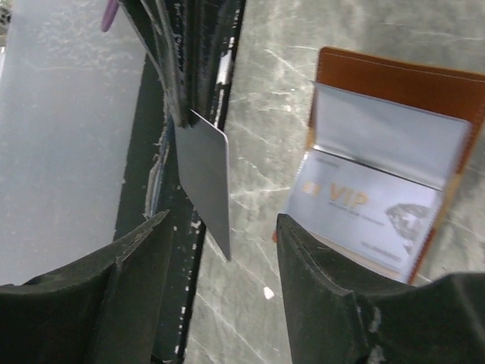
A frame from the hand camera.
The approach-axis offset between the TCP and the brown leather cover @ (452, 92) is 0.060 meters.
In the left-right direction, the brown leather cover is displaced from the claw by 0.117 meters right.
